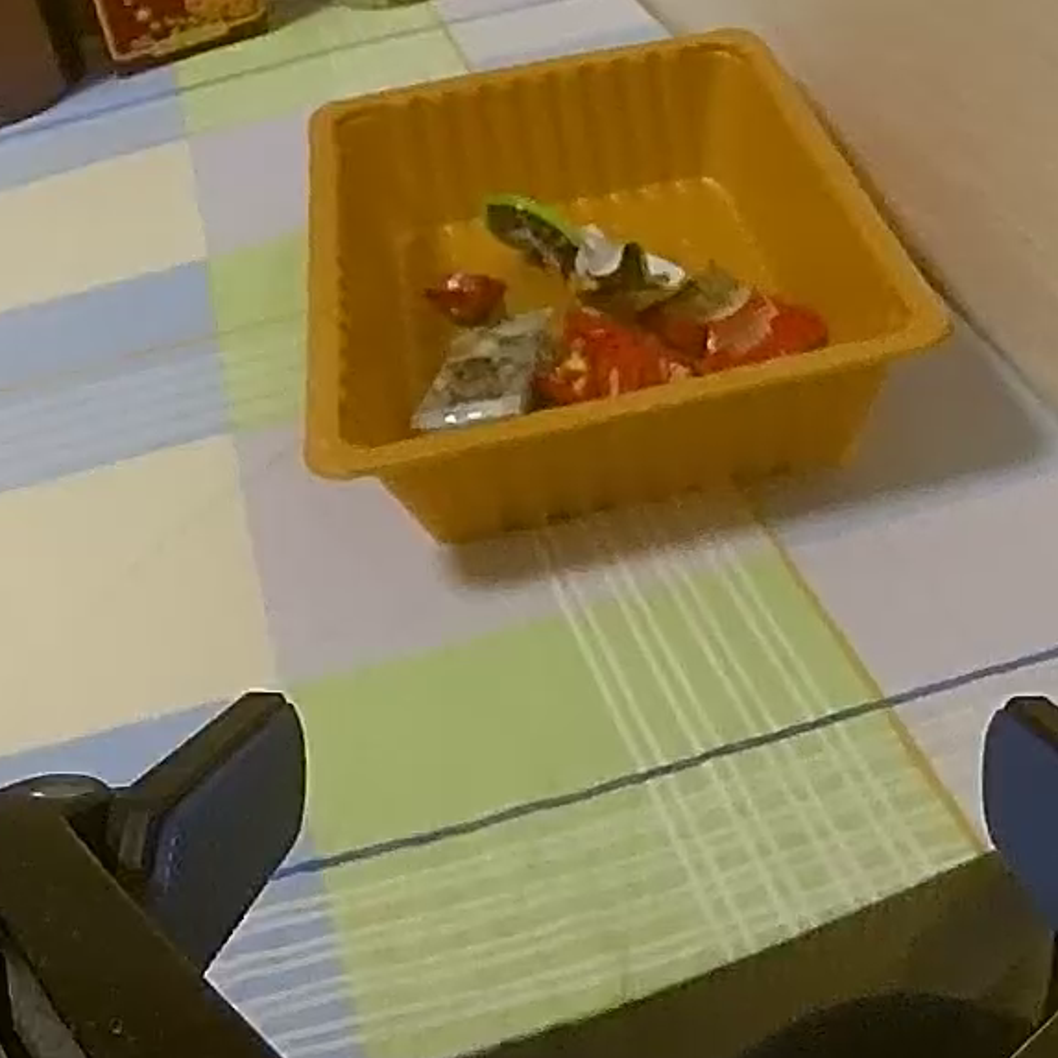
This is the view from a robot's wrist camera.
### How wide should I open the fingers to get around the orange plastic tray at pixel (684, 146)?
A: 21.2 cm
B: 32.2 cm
A

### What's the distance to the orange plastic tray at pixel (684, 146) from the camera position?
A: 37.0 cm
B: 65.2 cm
B

